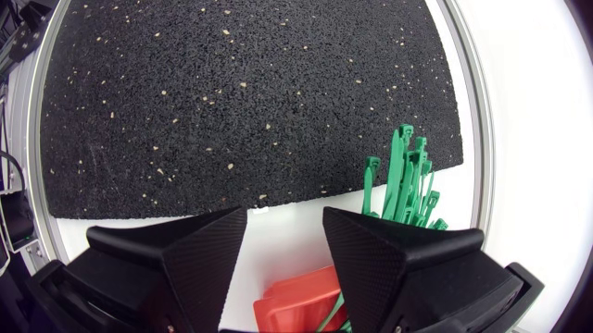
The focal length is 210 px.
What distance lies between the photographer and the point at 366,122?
0.661 feet

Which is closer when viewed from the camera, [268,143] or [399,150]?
[399,150]

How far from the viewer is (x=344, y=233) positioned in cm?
9.2

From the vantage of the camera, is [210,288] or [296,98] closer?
[210,288]

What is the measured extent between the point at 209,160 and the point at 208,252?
10.6 cm

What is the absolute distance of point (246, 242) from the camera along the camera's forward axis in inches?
7.34

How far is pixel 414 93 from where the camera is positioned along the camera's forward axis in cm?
21.9

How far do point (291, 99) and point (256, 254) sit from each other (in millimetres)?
152

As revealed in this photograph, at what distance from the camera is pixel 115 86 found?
0.472 feet

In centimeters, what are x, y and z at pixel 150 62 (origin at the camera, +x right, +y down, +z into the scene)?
(-12.9, -8.8, 15.2)

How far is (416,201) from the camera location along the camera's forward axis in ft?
0.40

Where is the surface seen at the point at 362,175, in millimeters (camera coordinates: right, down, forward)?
(75, 19, 201)

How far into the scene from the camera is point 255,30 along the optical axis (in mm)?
175

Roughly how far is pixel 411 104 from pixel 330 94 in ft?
0.37

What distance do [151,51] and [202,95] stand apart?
2.99 inches

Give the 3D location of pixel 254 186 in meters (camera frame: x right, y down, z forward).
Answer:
(-0.029, 0.026, 0.177)

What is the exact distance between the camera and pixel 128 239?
47mm

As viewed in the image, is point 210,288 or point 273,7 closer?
point 210,288

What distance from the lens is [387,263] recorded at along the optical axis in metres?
0.05

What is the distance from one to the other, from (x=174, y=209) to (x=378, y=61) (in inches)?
10.15

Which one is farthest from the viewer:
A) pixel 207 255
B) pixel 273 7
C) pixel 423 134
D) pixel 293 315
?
pixel 423 134

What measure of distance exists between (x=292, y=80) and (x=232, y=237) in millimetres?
143

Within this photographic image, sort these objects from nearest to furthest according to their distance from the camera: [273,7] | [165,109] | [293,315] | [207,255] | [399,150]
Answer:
[207,255] < [399,150] < [165,109] < [273,7] < [293,315]
